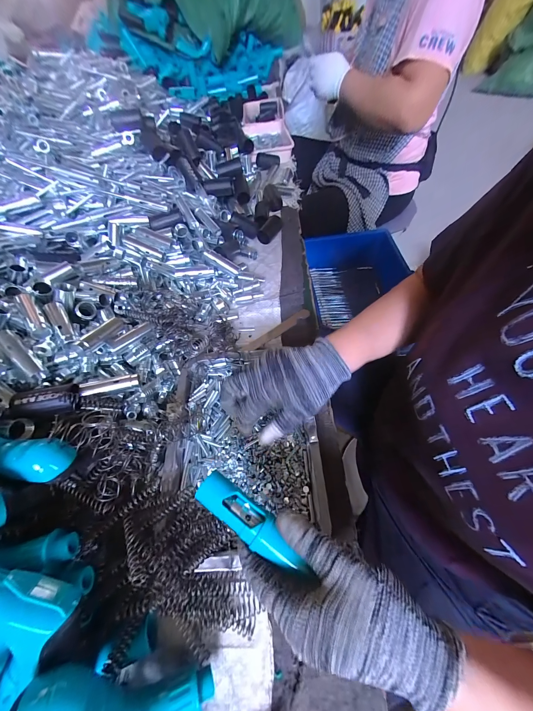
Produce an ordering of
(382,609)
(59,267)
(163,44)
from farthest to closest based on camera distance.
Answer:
(163,44) → (59,267) → (382,609)

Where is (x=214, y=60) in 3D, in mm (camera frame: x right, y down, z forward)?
(-235, -1339, 1173)

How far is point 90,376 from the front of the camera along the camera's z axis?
362mm

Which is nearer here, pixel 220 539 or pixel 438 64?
pixel 220 539

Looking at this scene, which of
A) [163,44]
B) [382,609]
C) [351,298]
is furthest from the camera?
[163,44]

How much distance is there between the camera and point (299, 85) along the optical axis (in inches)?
50.54

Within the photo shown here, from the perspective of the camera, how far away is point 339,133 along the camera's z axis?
84.2cm

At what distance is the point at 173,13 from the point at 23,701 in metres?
1.958

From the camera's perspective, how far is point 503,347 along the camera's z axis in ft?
0.671

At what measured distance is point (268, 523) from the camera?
0.714 feet

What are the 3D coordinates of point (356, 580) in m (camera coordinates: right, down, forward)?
(0.060, 0.150, 0.173)

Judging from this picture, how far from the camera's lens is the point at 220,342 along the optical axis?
1.379 ft

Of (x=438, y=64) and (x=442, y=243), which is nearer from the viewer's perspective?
(x=442, y=243)

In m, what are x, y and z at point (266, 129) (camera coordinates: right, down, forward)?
(-0.001, -0.749, 0.858)

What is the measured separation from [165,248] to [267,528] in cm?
46.5

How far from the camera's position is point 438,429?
253mm

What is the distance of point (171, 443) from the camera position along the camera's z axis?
0.325 meters

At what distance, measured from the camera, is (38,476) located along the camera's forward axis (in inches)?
9.38

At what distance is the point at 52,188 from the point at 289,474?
0.591m

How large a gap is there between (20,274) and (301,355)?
46.7 cm

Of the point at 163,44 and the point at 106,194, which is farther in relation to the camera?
the point at 163,44

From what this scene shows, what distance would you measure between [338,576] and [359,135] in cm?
108.3

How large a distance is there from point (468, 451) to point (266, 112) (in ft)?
3.955
